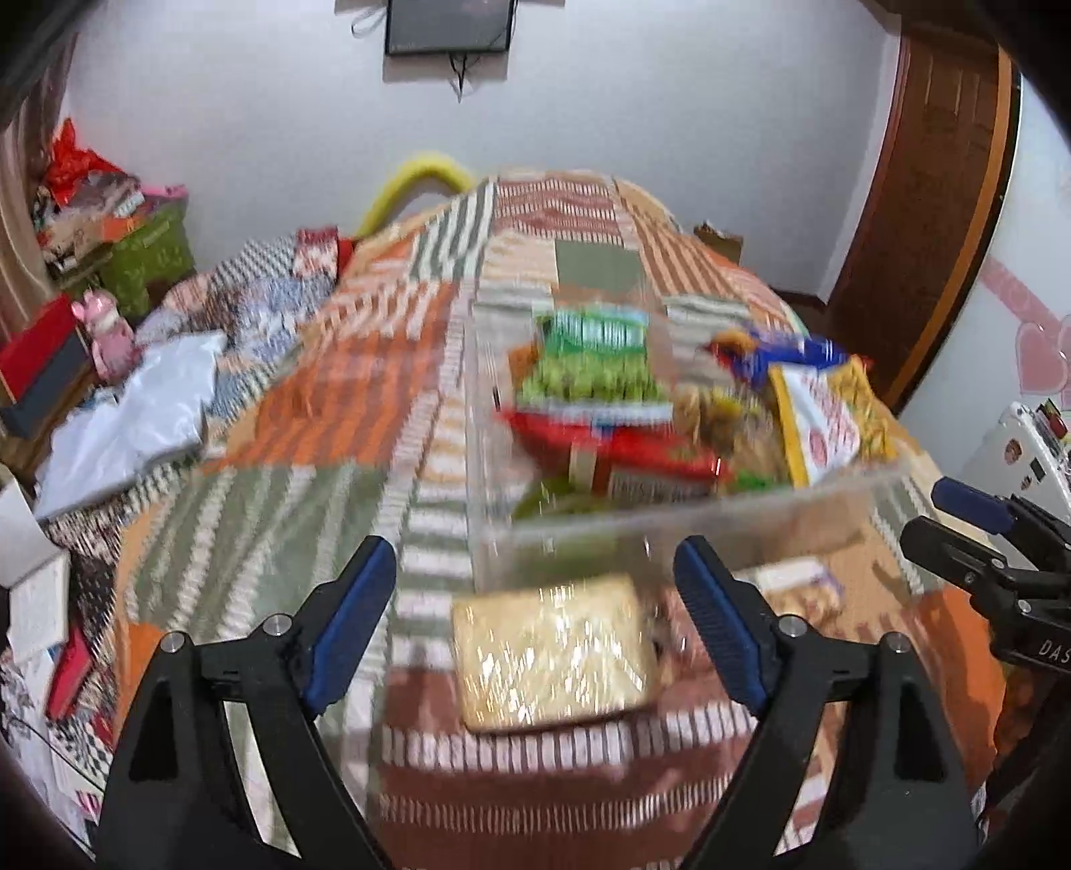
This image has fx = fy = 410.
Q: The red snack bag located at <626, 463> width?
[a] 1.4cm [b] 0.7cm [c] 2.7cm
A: c
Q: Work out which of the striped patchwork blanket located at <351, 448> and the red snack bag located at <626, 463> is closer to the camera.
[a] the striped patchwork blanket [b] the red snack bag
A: b
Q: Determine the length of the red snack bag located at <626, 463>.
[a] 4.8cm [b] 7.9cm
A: b
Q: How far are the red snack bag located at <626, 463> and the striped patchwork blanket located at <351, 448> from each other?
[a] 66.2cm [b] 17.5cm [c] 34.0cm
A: b
